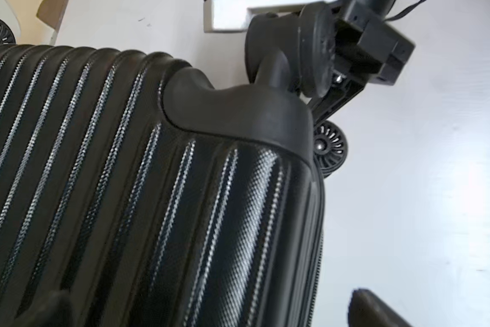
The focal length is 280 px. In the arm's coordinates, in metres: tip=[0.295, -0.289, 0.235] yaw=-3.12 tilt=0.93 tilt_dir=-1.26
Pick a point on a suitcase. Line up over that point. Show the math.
Suitcase: pixel (74, 203)
Where the gripper would land: (214, 302)
Gap right in the image ≈ -0.079 m
Gap up in the image ≈ 0.040 m
Image right, in the arm's axes = (cos(yaw), sin(yaw)) = (cos(-3.12), sin(-3.12)) = (-1.000, -0.022)
Image up, in the arm's axes = (-sin(yaw), cos(yaw)) = (0.022, -1.000)
Move = gap right × image right + gap up × image up = -0.079 × (-1.000, -0.022) + 0.040 × (0.022, -1.000) = (0.080, -0.038) m
Goal = tip + move = (0.295, -0.289) + (0.080, -0.038) = (0.375, -0.327) m
Distance to move = √(0.080² + (-0.038)²) = 0.089 m
Lined up before the move (within 0.02 m)? 0.089 ≥ 0.02, so no
